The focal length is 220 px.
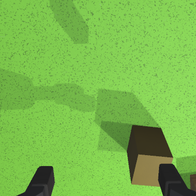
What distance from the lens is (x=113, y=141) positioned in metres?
0.267

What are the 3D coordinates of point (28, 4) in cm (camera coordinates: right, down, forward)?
(-6.3, -8.4, 20.4)

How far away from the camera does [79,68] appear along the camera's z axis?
229 mm

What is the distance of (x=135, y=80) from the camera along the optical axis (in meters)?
0.232

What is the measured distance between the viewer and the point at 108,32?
0.696 ft

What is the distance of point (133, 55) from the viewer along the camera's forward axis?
221 millimetres

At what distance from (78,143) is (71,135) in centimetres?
1.5

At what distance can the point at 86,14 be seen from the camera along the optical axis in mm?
206

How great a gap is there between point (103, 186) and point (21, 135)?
0.415 ft

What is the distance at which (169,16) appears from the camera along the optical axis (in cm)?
20.4

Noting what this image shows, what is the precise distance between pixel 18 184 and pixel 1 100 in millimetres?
123

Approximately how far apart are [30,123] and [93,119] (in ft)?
0.235

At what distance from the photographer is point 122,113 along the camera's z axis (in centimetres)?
25.0

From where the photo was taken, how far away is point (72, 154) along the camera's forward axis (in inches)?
10.87

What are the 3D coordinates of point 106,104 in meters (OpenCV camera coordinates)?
(0.009, 0.007, 0.246)

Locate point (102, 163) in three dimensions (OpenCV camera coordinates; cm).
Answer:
(0.6, 8.3, 28.1)
